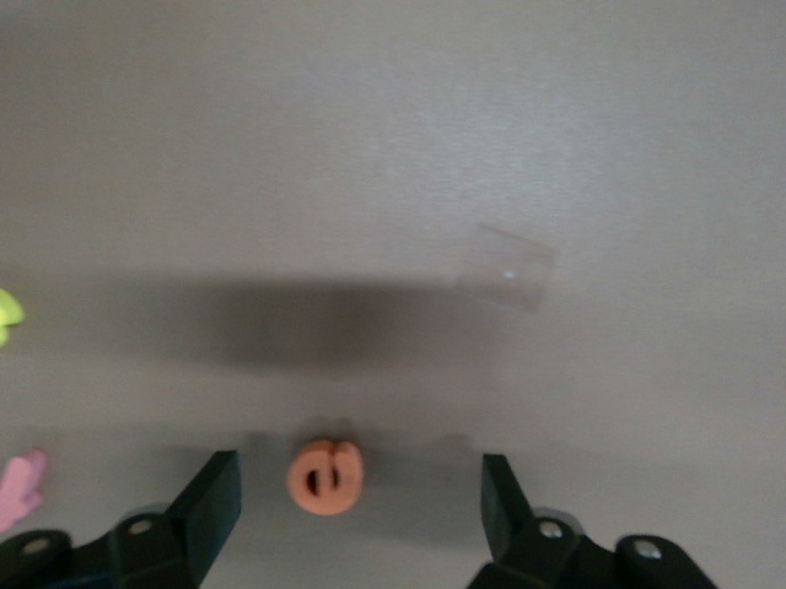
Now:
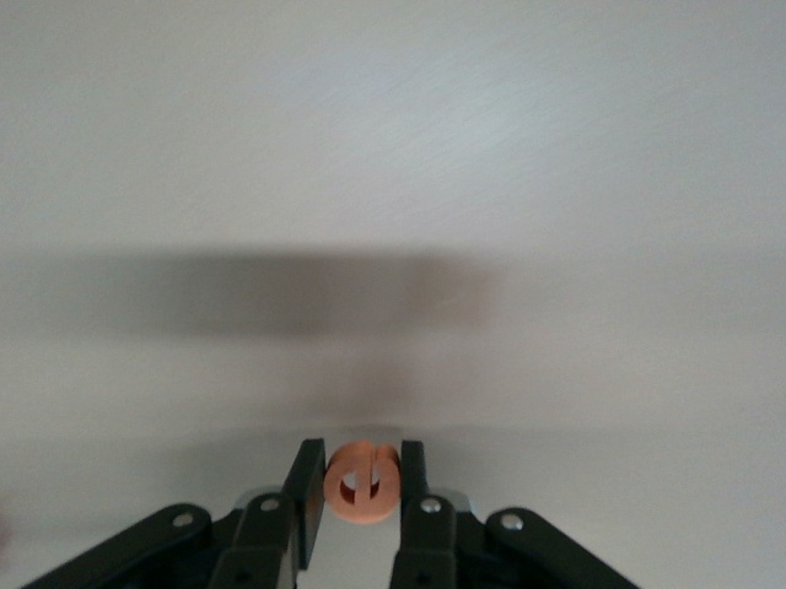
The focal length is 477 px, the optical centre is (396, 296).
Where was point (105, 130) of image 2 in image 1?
[208, 74]
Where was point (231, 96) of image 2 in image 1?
[332, 47]
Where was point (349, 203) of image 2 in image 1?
[436, 159]
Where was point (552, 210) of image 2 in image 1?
[643, 182]
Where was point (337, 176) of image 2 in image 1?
[427, 132]
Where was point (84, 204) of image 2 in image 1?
[180, 143]
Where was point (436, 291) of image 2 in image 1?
[516, 257]
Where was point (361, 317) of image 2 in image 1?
[438, 277]
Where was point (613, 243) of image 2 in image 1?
[706, 221]
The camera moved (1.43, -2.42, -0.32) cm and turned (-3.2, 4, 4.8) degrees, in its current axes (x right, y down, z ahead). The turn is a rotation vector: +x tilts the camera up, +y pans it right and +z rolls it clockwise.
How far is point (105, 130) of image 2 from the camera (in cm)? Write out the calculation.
Match in image 1: (208, 74)
Lens distortion: small
Corrected for the turn = (208, 74) rotated by (3.2, -4, -4.8) degrees = (142, 52)
Parallax in y = 52 - 130 = -78 px
Pixels from centre = 52 - 296 = -244 px
Depth = (focal length * move down - pixels from centre * move ahead) / parallax = (477 * (-2.42) - (-244) * (-0.32)) / (-78) = (-1154.34 - 78.08) / (-78) = -1232.42 / (-78) = 15.8 cm
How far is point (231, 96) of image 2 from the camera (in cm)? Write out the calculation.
Match in image 1: (332, 47)
Lens distortion: small
Corrected for the turn = (332, 47) rotated by (3.2, -4, -4.8) degrees = (272, 16)
Parallax in y = 16 - 96 = -80 px
Pixels from centre = 16 - 296 = -280 px
Depth = (focal length * move down - pixels from centre * move ahead) / parallax = (477 * (-2.42) - (-280) * (-0.32)) / (-80) = (-1154.34 - 89.6) / (-80) = -1243.94 / (-80) = 15.5 cm
